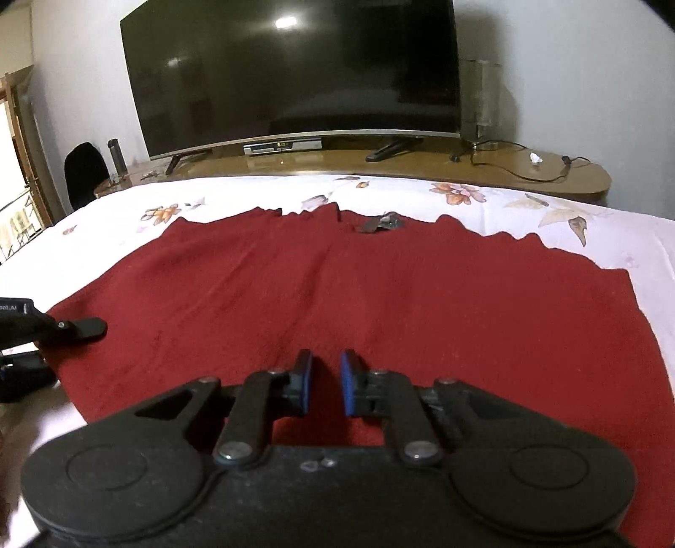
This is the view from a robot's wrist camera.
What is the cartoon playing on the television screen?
None; the screen is dark.
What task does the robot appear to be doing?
It seems to be handling or folding a piece of cloth laid out on a bed or table.
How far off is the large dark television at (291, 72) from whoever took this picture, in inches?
Around 28.2in.
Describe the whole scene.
A red piece of fabric is spread over a white, flower-patterned cover, with a black two-fingered gripper in the foreground and part of another black device at the left edge. Behind it, a big screen stands on a wooden surface with a slim box beneath it and a loose cable to the right. A pale wall forms the backdrop, and there is an opening with a railing at the far left.
